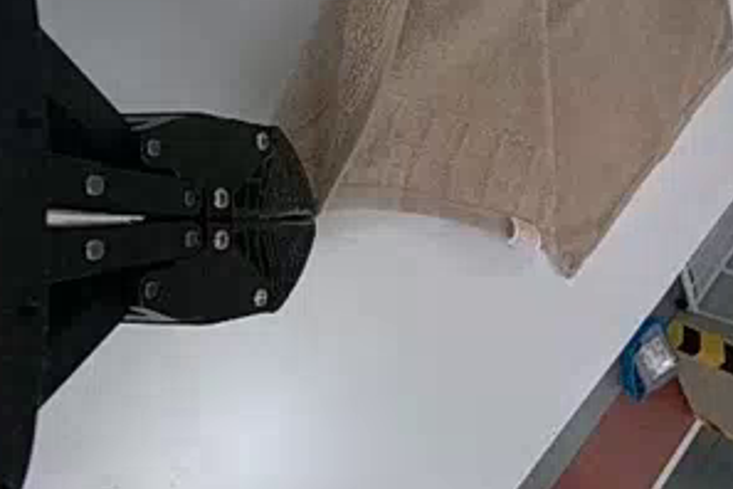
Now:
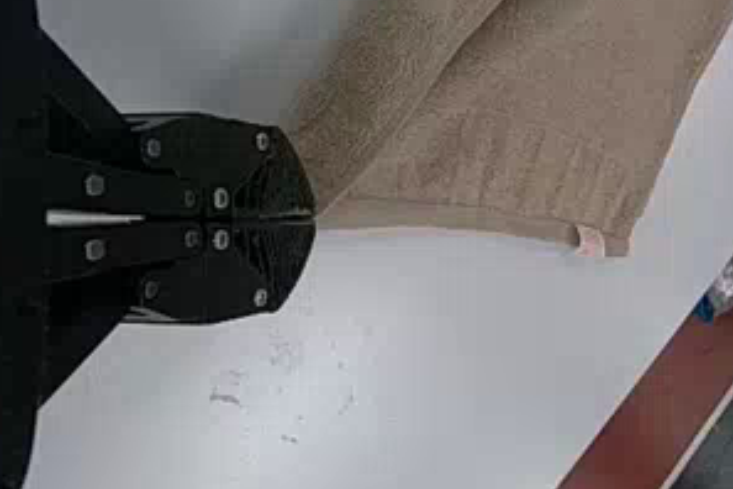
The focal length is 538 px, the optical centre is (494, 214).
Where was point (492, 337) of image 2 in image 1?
[355, 456]
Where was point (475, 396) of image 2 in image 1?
out of view
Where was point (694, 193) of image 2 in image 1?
[569, 308]
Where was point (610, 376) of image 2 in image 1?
[487, 486]
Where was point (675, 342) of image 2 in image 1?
[608, 420]
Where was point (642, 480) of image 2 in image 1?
out of view
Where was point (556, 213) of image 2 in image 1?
moved
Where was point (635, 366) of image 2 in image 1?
[514, 475]
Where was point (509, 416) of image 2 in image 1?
out of view
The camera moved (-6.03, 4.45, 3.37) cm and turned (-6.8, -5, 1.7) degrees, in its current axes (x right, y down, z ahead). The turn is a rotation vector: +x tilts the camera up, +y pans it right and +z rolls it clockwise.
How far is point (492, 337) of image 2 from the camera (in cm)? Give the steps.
Same point in image 1: (355, 456)
Lens distortion: small
Without the rotation = (355, 456) rotated by (6.8, 5, -1.7) degrees = (415, 382)
Shift in x = 415 - 492 = -77 px
Pixels from centre = 415 - 494 = -79 px
Depth = (focal length · move right - pixels from centre · move ahead) / shift = (538 · (-6.03) - (-79) · 3.37) / (-77) = (-3244.14 - (-266.23)) / (-77) = -2977.91 / (-77) = 38.7 cm
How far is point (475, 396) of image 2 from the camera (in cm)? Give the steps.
Same point in image 1: out of view, so can't triangulate
Depth ≈ 38.7 cm
